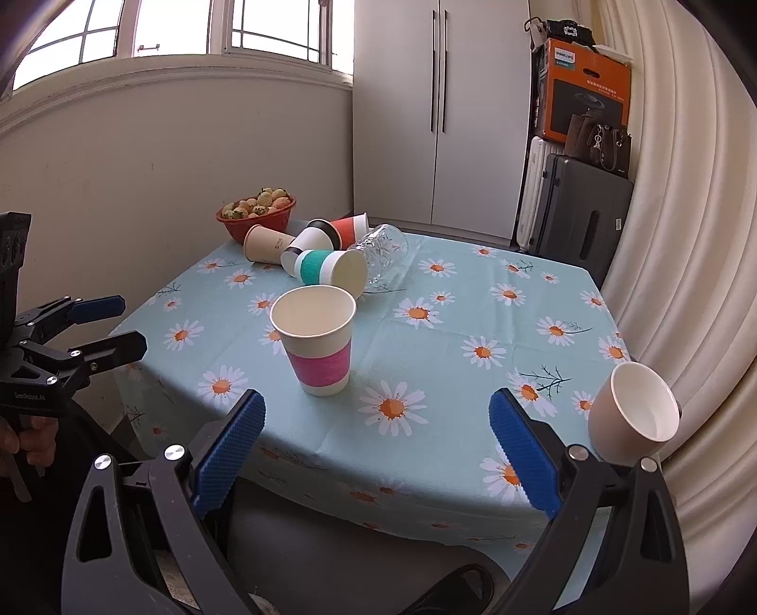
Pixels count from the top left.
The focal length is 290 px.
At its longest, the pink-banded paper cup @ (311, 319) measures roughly 0.103 metres.
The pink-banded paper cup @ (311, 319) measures 0.060 metres across.
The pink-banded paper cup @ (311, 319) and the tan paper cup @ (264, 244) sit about 0.265 metres from each other.
